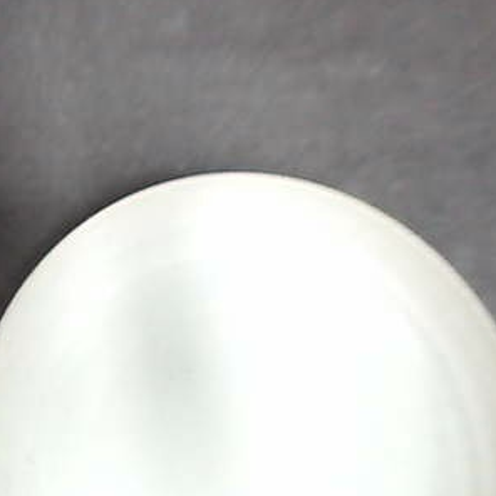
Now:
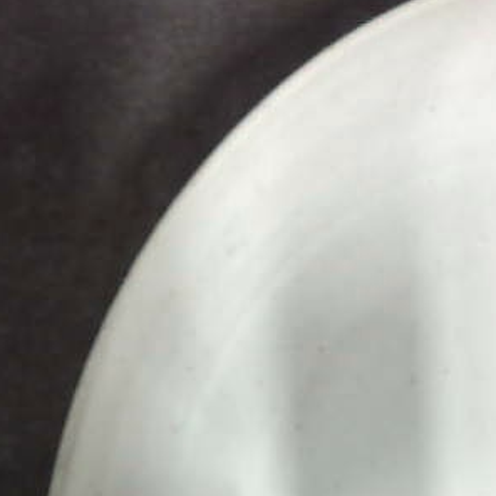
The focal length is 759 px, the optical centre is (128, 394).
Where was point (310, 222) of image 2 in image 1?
[105, 296]
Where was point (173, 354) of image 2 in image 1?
[35, 357]
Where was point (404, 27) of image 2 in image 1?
[131, 206]
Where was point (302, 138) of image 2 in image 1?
[89, 255]
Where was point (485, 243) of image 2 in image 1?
[202, 307]
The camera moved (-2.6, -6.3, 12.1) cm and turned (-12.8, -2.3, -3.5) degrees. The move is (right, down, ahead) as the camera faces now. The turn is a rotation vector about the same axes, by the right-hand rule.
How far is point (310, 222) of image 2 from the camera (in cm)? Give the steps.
Match in image 1: (105, 296)
Lens distortion: small
With the camera's turn undone = (105, 296) rotated by (12.8, 2.3, 3.5) degrees = (147, 115)
Disparity in x = 147 - 310 = -163 px
Pixels from centre = 147 - 128 = 19 px
Depth = (focal length × move right - pixels from centre × move ahead) / disparity = (759 × (-2.6) - 19 × 12.1) / (-163) = (-1973.4 - 229.9) / (-163) = -2203.3 / (-163) = 13.5 cm
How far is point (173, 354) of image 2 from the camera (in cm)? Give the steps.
Match in image 1: (35, 357)
Lens distortion: small
With the camera's turn undone = (35, 357) rotated by (12.8, 2.3, 3.5) degrees = (71, 178)
Disparity in y = 178 - 354 = -176 px
Pixels from centre = 178 - 394 = -216 px
Depth = (focal length × move down - pixels from centre × move ahead) / disparity = (759 × (-6.3) - (-216) × 12.1) / (-176) = (-4781.7 - (-2613.6)) / (-176) = -2168.1 / (-176) = 12.3 cm
